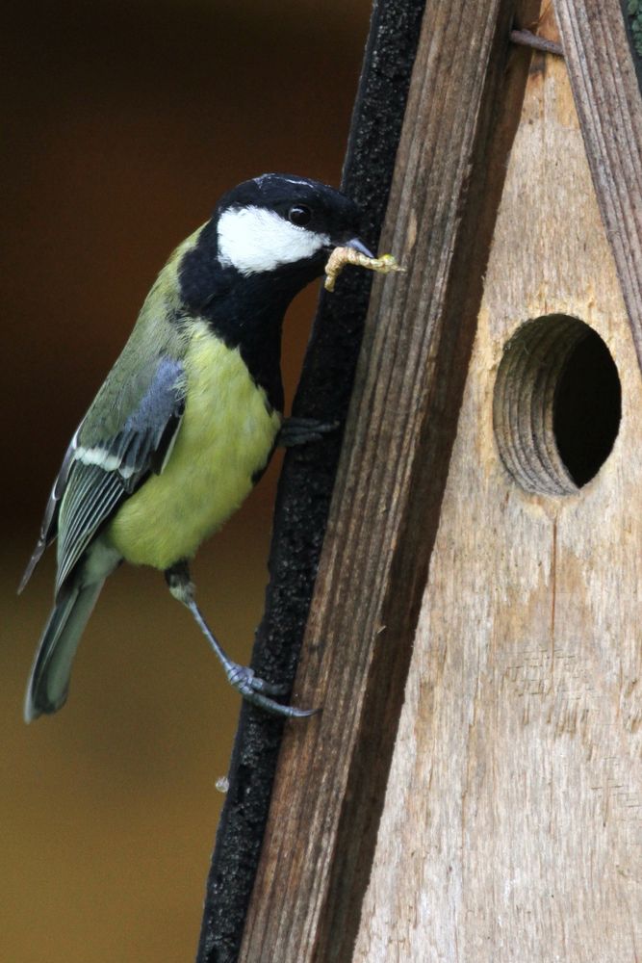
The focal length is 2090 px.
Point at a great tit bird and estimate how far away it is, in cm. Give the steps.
Pixel: (186, 413)
Opposite edges: (36, 717), (294, 178)
Size in the image = sqrt((294 - 36)**2 + (717 - 178)**2) = 598 px
Real size ~ 12.6 cm
Distance from the camera = focal length * real size / size in the image = 2090 * 12.6 / 598 = 44.0 cm
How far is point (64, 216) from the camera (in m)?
0.60
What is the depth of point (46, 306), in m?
0.61
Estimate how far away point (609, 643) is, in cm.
35.9
